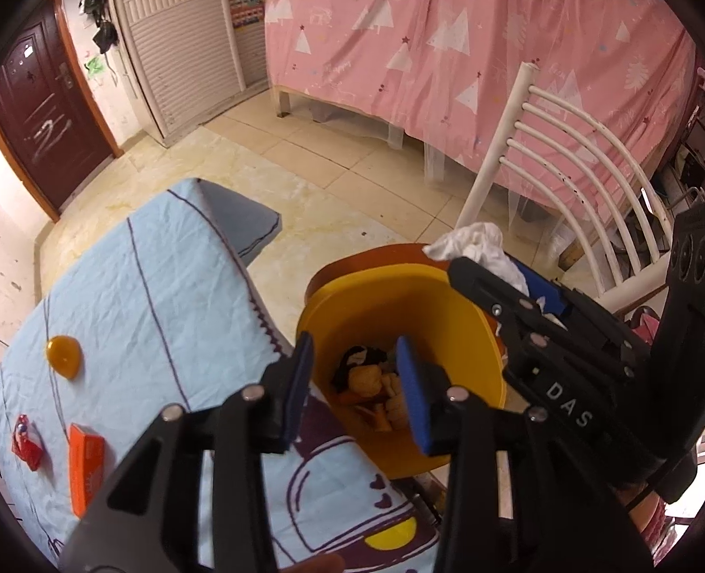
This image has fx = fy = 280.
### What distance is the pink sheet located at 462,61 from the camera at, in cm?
Depth: 74 cm.

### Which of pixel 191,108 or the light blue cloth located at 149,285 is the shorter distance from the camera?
I'd say the light blue cloth located at 149,285.

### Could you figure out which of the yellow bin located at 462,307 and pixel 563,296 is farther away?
The yellow bin located at 462,307.

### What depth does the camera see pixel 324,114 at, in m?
Close to 1.48 m.

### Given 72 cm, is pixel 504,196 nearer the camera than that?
no

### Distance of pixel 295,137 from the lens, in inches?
57 in from the camera.

